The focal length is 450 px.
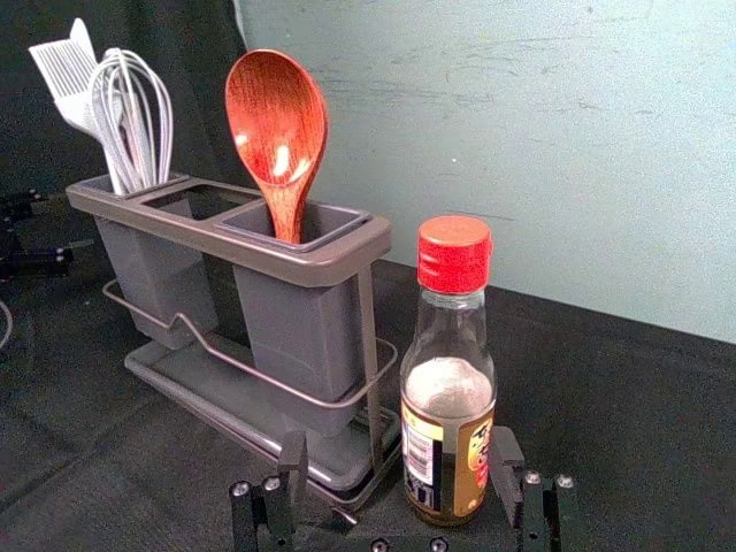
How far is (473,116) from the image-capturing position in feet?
2.267

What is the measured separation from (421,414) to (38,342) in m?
0.395

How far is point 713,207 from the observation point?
22.60 inches

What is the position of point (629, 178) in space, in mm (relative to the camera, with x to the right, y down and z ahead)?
(357, -134, 611)

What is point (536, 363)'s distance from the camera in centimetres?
36.1

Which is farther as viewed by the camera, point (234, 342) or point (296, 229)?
point (234, 342)

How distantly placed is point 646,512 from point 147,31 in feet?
3.062

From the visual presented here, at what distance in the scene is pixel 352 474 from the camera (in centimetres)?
26.3

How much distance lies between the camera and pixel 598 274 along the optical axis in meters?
0.691

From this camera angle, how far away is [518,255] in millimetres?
751

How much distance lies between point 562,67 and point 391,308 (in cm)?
41.7

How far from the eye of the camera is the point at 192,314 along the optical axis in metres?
0.337

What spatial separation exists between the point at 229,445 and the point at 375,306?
0.648 feet

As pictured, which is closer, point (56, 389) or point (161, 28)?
point (56, 389)

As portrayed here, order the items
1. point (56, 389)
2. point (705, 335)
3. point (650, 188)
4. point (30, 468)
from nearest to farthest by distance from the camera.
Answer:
point (30, 468), point (56, 389), point (650, 188), point (705, 335)

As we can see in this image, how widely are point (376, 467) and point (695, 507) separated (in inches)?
7.26

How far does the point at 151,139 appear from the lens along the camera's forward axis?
0.297 metres

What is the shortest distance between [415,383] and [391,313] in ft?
0.757

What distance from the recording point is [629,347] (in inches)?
14.43

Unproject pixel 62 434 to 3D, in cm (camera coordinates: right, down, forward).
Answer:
(-22.3, 11.5, 32.9)

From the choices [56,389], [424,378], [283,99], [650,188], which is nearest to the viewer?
[424,378]

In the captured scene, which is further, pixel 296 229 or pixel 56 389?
pixel 56 389

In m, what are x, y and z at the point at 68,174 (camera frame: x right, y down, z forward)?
(-0.509, -0.176, 0.766)
